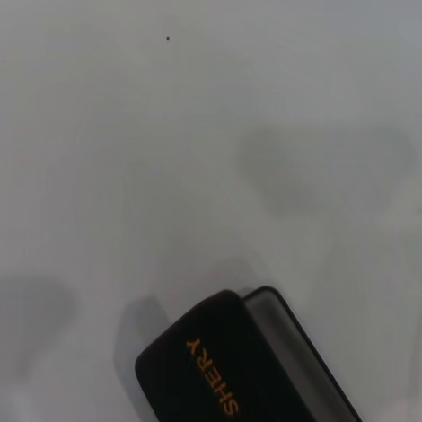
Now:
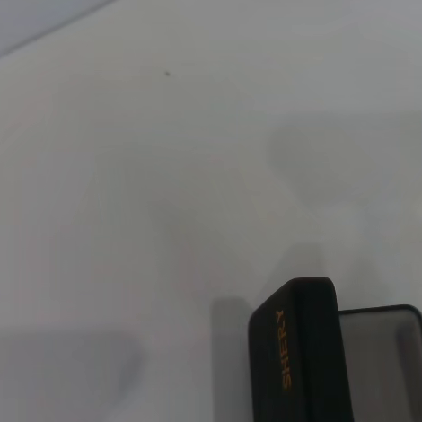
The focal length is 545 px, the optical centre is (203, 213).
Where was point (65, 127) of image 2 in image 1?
[50, 55]
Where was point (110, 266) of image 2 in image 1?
[70, 204]
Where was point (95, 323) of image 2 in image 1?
[44, 258]
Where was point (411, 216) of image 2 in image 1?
[375, 216]
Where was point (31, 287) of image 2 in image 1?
out of view
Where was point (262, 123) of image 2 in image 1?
[250, 96]
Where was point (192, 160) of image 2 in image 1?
[174, 117]
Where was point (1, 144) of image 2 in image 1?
out of view
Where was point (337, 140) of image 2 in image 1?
[319, 128]
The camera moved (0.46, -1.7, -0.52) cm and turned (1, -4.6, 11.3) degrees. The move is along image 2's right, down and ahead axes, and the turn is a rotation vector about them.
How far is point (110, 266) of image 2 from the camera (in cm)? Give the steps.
In image 1: (70, 204)
Lens distortion: small
Corrected for the turn = (70, 204) rotated by (-1, 4.6, -11.3) degrees = (117, 235)
Disparity in y = 235 - 266 = -31 px
Pixels from centre = 235 - 213 = 22 px
Depth = (focal length * move down - pixels from centre * move ahead) / disparity = (545 * (-1.7) - 22 * (-0.52)) / (-31) = (-926.5 - (-11.44)) / (-31) = -915.06 / (-31) = 29.5 cm
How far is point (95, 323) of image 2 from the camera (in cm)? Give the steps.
In image 1: (44, 258)
Lens distortion: small
Corrected for the turn = (44, 258) rotated by (-1, 4.6, -11.3) degrees = (102, 292)
Disparity in y = 292 - 323 = -31 px
Pixels from centre = 292 - 213 = 79 px
Depth = (focal length * move down - pixels from centre * move ahead) / disparity = (545 * (-1.7) - 79 * (-0.52)) / (-31) = (-926.5 - (-41.08)) / (-31) = -885.42 / (-31) = 28.6 cm
